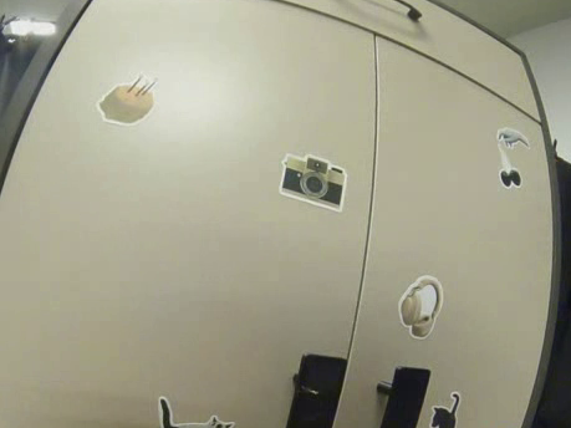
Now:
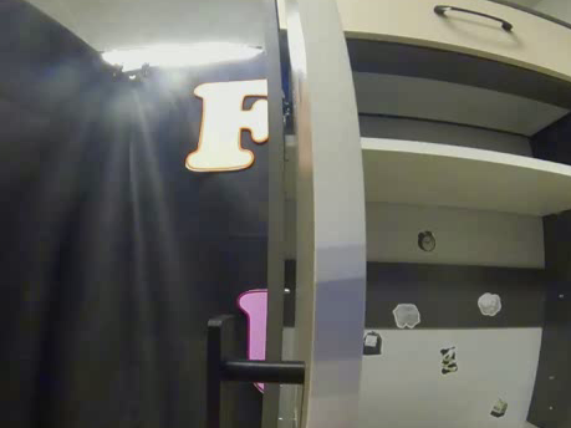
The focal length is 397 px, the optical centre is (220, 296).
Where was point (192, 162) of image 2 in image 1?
hidden
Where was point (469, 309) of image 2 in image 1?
hidden
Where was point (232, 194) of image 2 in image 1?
hidden
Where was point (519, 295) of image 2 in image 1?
hidden
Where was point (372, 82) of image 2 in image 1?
hidden
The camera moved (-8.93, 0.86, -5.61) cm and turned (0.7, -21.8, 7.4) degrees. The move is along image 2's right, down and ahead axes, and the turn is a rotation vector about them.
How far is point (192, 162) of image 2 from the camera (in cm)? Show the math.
In image 1: hidden, so can't triangulate
Estimated depth ≈ 85.7 cm
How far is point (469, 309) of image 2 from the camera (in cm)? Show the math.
In image 1: hidden, so can't triangulate
Estimated depth ≈ 55.9 cm
